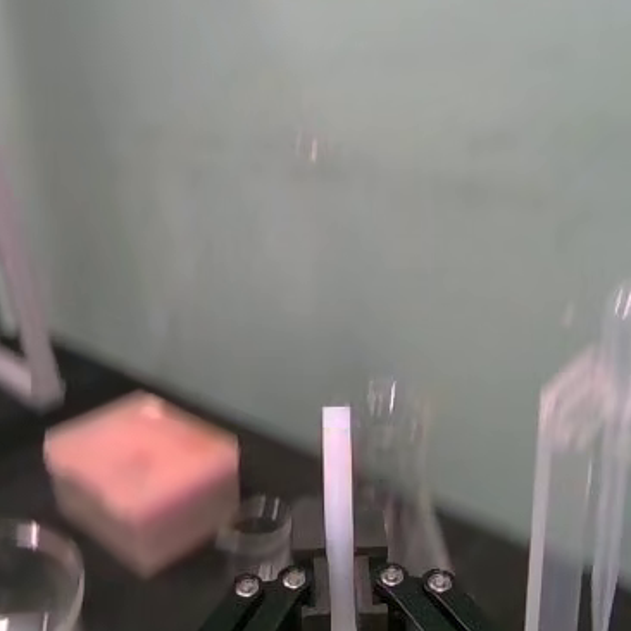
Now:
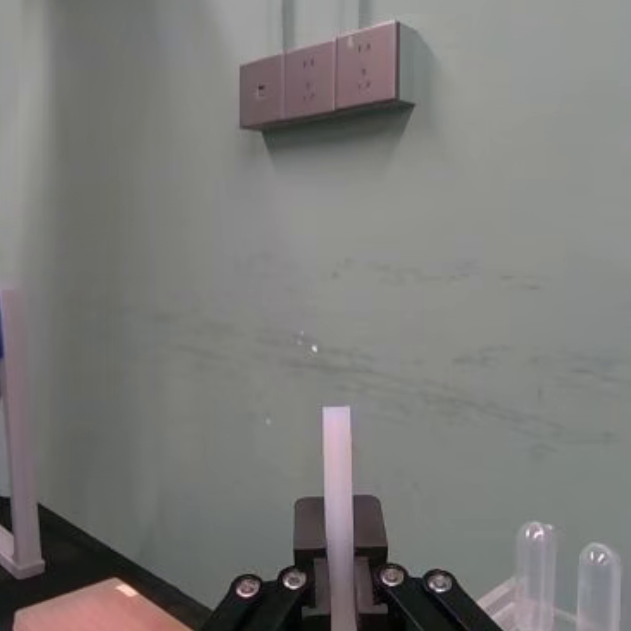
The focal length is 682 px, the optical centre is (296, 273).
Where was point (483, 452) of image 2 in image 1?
[500, 239]
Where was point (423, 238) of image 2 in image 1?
[427, 12]
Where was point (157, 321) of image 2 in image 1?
[141, 140]
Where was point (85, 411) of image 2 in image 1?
[80, 241]
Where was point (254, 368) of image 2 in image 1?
[250, 177]
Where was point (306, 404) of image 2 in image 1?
[309, 209]
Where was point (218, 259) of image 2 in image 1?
[198, 63]
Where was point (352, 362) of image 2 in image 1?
[355, 160]
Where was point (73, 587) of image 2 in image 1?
[98, 408]
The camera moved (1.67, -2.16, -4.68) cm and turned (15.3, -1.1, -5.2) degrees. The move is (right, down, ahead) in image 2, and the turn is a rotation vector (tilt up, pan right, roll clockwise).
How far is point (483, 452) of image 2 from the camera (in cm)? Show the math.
Same point in image 1: (500, 239)
Lens distortion: small
Corrected for the turn = (500, 239) rotated by (-15.3, 1.1, 5.2) degrees = (514, 444)
Disparity in x = 514 - 483 = 31 px
Pixels from centre = 514 - 296 = 218 px
Depth = (focal length * move right - pixels from centre * move ahead) / disparity = (682 * 1.67 - 218 * (-4.68)) / 31 = (1138.94 - (-1020.24)) / 31 = 2159.18 / 31 = 69.7 cm
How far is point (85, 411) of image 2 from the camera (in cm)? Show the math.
Same point in image 1: (80, 241)
Lens distortion: small
Corrected for the turn = (80, 241) rotated by (-15.3, 1.1, 5.2) degrees = (86, 406)
Disparity in y = 406 - 411 = -5 px, too small to triangulate
Depth by eye: about 130.7 cm
